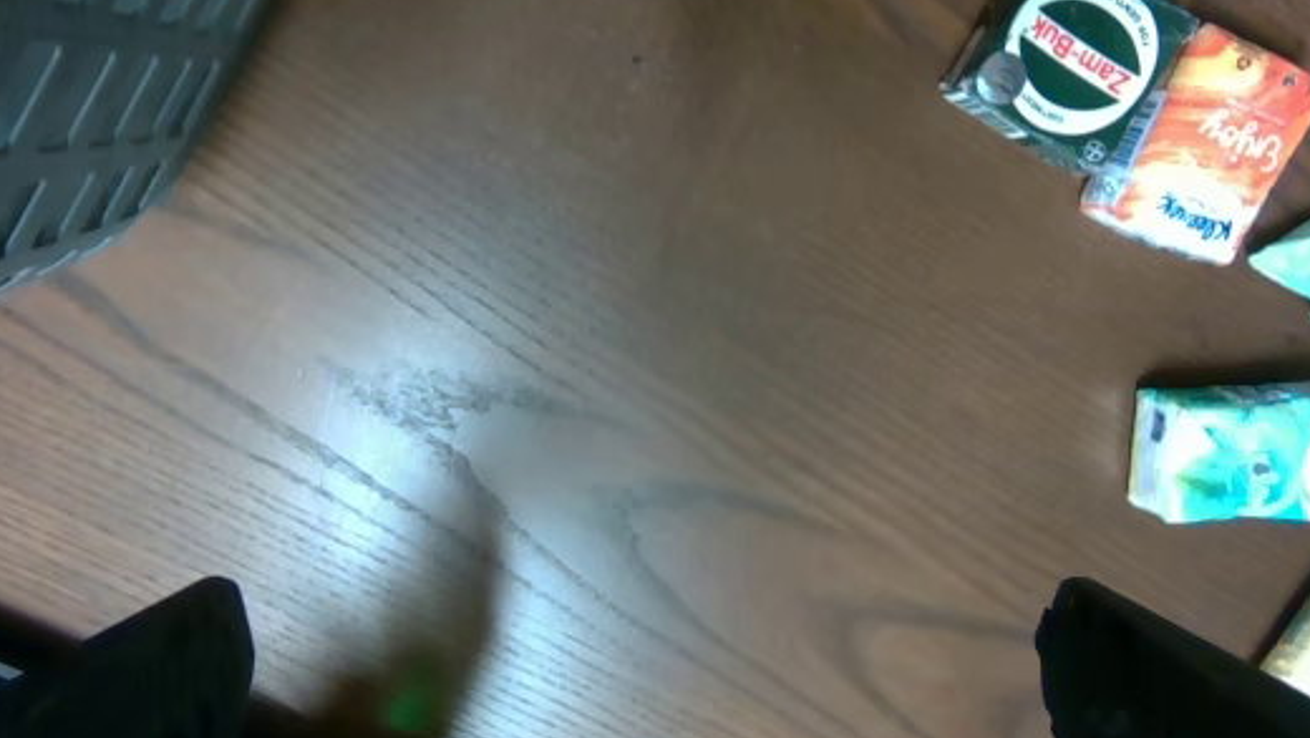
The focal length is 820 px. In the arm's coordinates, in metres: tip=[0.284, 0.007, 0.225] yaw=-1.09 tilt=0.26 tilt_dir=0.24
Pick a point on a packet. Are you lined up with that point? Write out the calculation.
Packet: at (1240, 449)
Where the gripper would land: (600, 304)
Error right in the image ≈ 0.251 m
Error up in the image ≈ -0.052 m
Image right, in the arm's axes = (cos(yaw), sin(yaw)) = (cos(-1.09), sin(-1.09)) = (0.462, -0.887)
Image up, in the arm's axes = (-sin(yaw), cos(yaw)) = (0.887, 0.462)
Move = error right * image right + error up * image up = 0.251 * (0.462, -0.887) + (-0.052) * (0.887, 0.462) = (0.070, -0.247) m
New position = tip + move = (0.284, 0.007) + (0.070, -0.247) = (0.354, -0.240) m
Length of the move = sqrt(0.070^2 + (-0.247)^2) = 0.257 m
Lined up (within 0.02 m)? 0.257 >= 0.02, so no
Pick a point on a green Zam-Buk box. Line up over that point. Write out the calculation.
Green Zam-Buk box: at (1076, 39)
Where the gripper would land: (600, 304)
Error right in the image ≈ 0.169 m
Error up in the image ≈ 0.100 m
Image right, in the arm's axes = (cos(yaw), sin(yaw)) = (cos(-1.09), sin(-1.09)) = (0.462, -0.887)
Image up, in the arm's axes = (-sin(yaw), cos(yaw)) = (0.887, 0.462)
Move = error right * image right + error up * image up = 0.169 * (0.462, -0.887) + 0.100 * (0.887, 0.462) = (0.167, -0.104) m
New position = tip + move = (0.284, 0.007) + (0.167, -0.104) = (0.451, -0.097) m
Length of the move = sqrt(0.167^2 + (-0.104)^2) = 0.197 m
Lined up already (within 0.02 m)? 0.197 >= 0.02, so no
